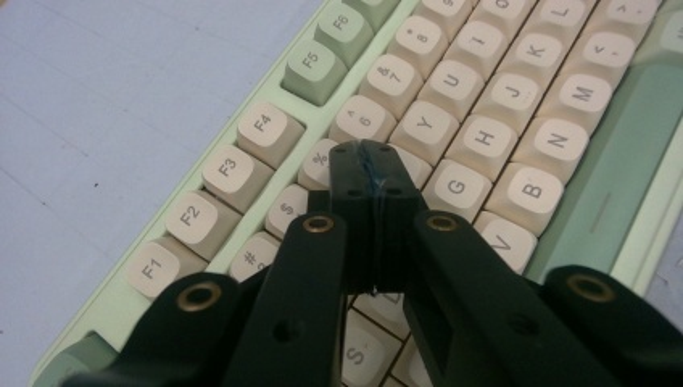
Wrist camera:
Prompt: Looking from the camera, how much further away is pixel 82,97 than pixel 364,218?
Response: roughly 11.0 centimetres

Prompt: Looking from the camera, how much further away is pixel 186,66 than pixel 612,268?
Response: roughly 8.8 centimetres

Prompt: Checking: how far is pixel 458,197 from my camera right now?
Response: roughly 10.5 centimetres

